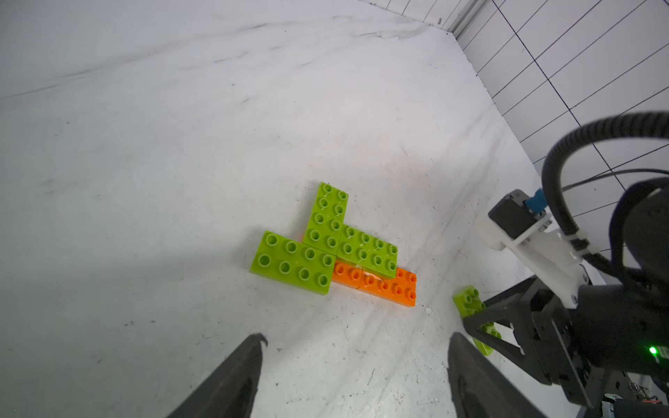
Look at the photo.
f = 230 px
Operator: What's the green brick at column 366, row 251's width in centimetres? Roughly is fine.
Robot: 3 centimetres
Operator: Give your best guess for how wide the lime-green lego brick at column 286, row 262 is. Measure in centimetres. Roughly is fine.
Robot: 3 centimetres
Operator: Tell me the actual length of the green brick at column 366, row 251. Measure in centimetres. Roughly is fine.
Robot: 6 centimetres
